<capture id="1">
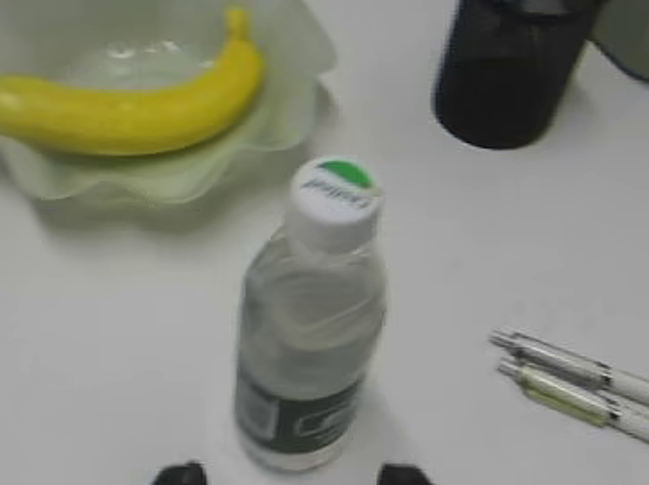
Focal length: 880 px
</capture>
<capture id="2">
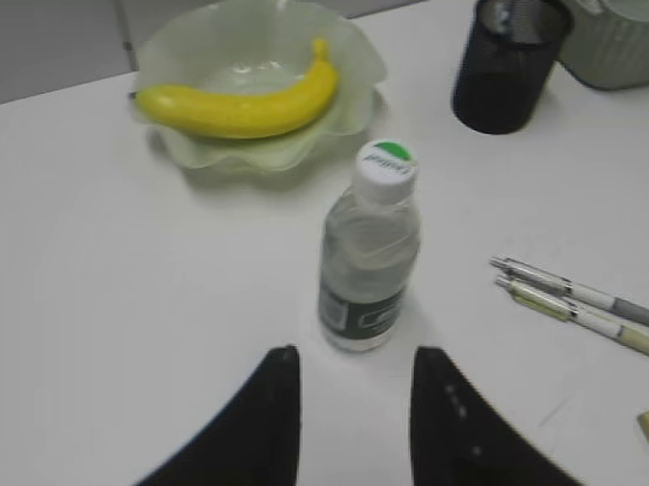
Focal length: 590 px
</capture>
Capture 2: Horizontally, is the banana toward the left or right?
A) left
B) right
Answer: A
